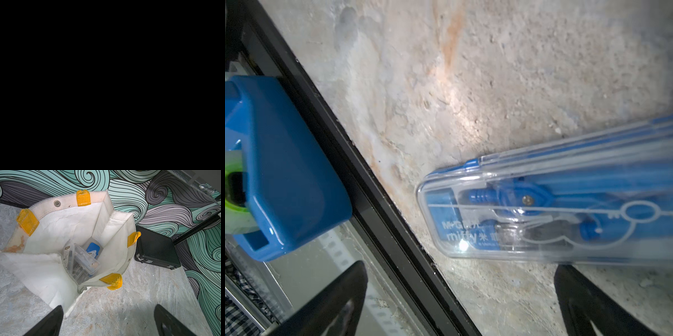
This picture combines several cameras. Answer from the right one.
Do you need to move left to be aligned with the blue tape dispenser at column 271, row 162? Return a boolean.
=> True
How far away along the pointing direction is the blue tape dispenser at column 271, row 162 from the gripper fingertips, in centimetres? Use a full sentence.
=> Moving straight along its axis, the tool tip reaches the level of the blue tape dispenser at column 271, row 162 after 4.6 cm.
